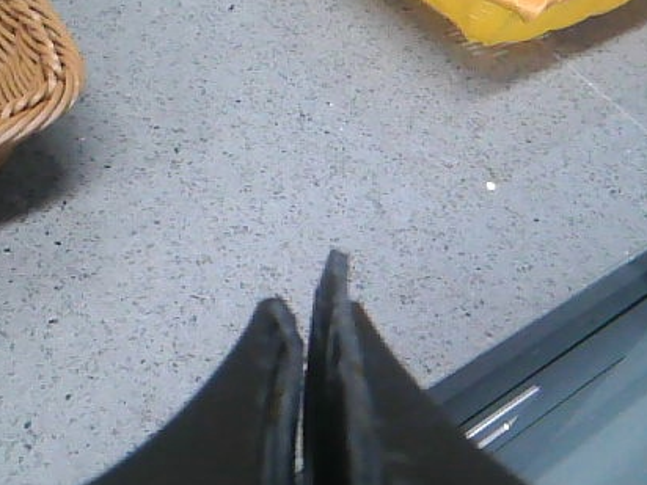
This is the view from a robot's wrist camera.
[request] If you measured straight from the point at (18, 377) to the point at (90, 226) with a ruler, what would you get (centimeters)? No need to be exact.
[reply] 7 centimeters
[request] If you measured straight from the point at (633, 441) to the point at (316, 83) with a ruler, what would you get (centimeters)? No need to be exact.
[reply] 107 centimeters
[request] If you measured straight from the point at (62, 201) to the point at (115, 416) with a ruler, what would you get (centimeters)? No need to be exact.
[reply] 10 centimeters
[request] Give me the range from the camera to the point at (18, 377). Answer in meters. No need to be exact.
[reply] 0.29 meters
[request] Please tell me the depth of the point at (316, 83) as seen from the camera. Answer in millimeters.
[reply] 409 millimeters
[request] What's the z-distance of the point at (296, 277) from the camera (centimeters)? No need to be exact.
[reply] 33 centimeters
